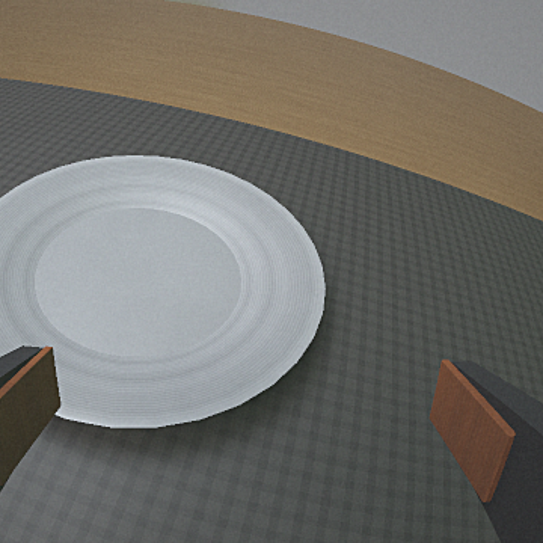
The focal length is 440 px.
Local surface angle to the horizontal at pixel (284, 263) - 19°
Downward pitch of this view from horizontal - 42°
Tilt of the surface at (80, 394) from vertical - 71°
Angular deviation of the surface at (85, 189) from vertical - 71°
